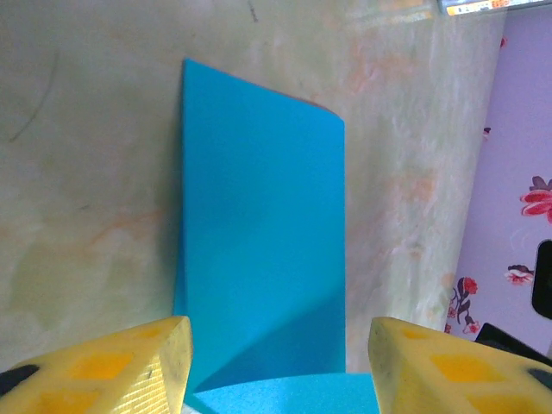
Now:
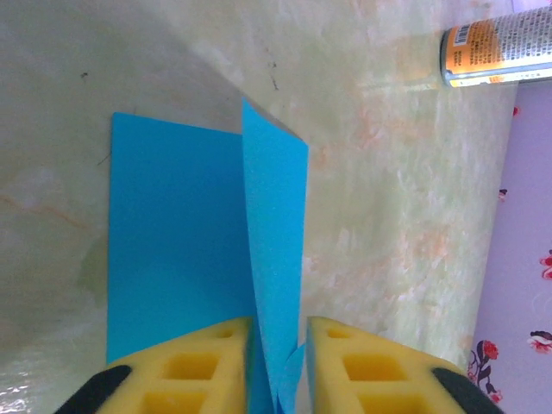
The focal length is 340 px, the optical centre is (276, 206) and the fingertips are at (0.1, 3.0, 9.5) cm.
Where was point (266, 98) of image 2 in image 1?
[245, 33]
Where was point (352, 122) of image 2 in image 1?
[345, 61]
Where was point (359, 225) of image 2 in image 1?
[354, 180]
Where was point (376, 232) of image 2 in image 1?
[371, 186]
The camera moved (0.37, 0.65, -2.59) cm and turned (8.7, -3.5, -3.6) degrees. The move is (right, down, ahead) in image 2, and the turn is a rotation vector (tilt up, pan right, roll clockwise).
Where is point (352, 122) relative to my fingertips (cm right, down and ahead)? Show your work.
Same point in image 1: (345, 61)
Lens distortion: small
With the camera's turn undone = (345, 61) rotated by (-8.7, 3.5, 3.6) degrees = (370, 122)
Parallax in x = 370 - 352 = 18 px
Pixels from centre = 370 - 276 = 94 px
Depth = (focal length × move right - pixels from centre × move ahead) / parallax = (340 × 0.37 - 94 × (-2.59)) / 18 = (125.8 - (-243.46)) / 18 = 369.26 / 18 = 20.5 cm
Right of the camera = (x - centre x) × depth / focal length = (352 - 276) × 20.5 / 340 = 4.6 cm
Down from the camera = (y - centre y) × depth / focal length = (122 - 206) × 20.5 / 340 = -5.1 cm
From the fingertips = (right, down, depth) - fingertips = (4.6, -5.1, 20.5) - (0.1, 3.0, 9.5) = (4.5, -8.1, 11.0) cm
Would closing now pinch that exact spot? no
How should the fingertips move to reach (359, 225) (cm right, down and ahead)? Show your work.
Same point in image 1: (354, 180)
Lens distortion: small
With the camera's turn undone = (354, 180) rotated by (-8.7, 3.5, 3.6) degrees = (376, 237)
Parallax in x = 376 - 359 = 17 px
Pixels from centre = 376 - 276 = 100 px
Depth = (focal length × move right - pixels from centre × move ahead) / parallax = (340 × 0.37 - 100 × (-2.59)) / 17 = (125.8 - (-259)) / 17 = 384.8 / 17 = 22.6 cm
Right of the camera = (x - centre x) × depth / focal length = (359 - 276) × 22.6 / 340 = 5.5 cm
Down from the camera = (y - centre y) × depth / focal length = (225 - 206) × 22.6 / 340 = 1.3 cm
From the fingertips = (right, down, depth) - fingertips = (5.5, 1.3, 22.6) - (0.1, 3.0, 9.5) = (5.4, -1.7, 13.1) cm
Would closing now pinch that exact spot? no
